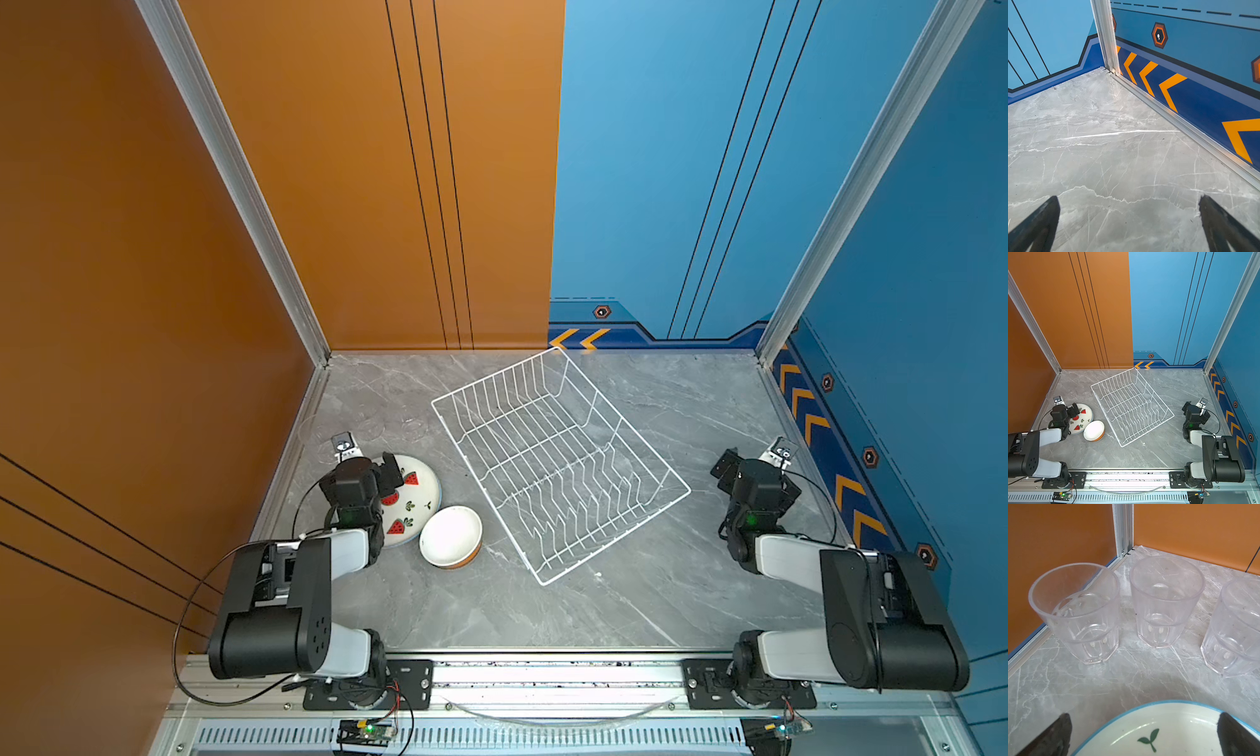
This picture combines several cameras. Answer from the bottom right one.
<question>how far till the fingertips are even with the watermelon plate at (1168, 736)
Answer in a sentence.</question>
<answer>Measured along the approach axis, the fingertips are short of the watermelon plate at (1168, 736) by 1.5 cm.</answer>
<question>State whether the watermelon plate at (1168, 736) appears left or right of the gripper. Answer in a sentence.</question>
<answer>In the photo, the watermelon plate at (1168, 736) is found to the right of the gripper.</answer>
